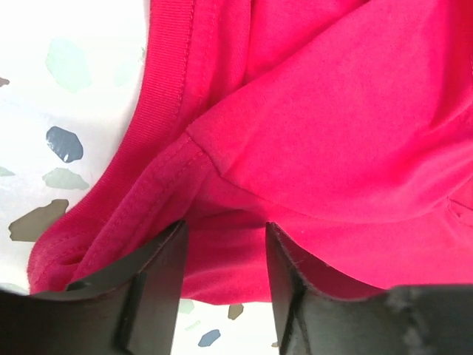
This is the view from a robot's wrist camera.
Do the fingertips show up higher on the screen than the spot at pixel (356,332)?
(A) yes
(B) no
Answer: (A) yes
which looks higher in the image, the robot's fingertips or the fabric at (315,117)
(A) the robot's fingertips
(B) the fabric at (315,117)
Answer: (B) the fabric at (315,117)
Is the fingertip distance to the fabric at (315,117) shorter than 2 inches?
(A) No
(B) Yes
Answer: (A) No
